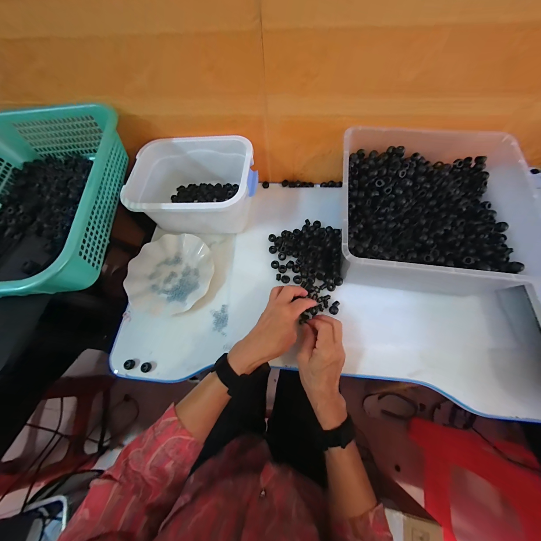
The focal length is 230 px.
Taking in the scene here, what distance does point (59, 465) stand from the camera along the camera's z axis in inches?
31.42

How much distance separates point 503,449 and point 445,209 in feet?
3.077

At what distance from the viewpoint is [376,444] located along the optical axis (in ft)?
2.903

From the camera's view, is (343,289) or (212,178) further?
(212,178)

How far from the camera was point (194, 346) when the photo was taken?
0.436 meters

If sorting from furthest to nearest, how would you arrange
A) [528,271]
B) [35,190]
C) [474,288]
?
[35,190]
[474,288]
[528,271]

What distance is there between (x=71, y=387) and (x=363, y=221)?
1.162 meters

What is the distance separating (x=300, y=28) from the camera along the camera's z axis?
333 mm

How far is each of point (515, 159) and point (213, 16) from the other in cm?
53.8

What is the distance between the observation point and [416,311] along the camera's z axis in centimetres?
44.8

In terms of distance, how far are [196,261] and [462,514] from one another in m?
1.168

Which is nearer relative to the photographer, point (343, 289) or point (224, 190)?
point (343, 289)

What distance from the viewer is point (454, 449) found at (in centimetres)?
84.6

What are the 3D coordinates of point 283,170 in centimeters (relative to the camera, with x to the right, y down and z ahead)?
(3.2, -24.9, 56.9)

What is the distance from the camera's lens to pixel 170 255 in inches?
20.47

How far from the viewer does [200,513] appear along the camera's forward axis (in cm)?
26.9

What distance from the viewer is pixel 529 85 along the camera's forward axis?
36.0 cm

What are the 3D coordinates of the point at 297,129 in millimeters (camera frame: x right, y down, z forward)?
(56, -287, 465)

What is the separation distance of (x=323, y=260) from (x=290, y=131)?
273 millimetres

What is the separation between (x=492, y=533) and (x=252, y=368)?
3.376 ft

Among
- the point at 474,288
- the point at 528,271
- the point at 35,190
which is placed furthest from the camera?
the point at 35,190

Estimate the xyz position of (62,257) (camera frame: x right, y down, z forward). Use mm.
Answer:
(-273, -17, 300)

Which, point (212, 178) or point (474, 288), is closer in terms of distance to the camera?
point (474, 288)
